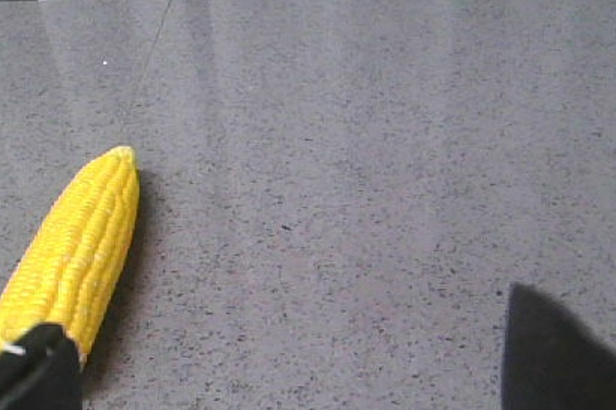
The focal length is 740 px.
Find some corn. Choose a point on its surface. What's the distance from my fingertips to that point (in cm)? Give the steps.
Where the fingertips would meet: at (300, 370), depth ≈ 11.7 cm
Corn: at (62, 283), depth ≈ 34.2 cm
Ahead = object depth - fingertip depth = 34.2 - 11.7 = 22.5 cm
Right of the fingertips ≈ -10.4 cm
Down from the fingertips ≈ 2.1 cm
Distance = √(ahead² + right² + down²) = √(22.5² + (-10.4)² + 2.1²) = 24.9 cm
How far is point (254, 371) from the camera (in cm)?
35.5
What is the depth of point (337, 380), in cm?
34.8
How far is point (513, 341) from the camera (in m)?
0.113
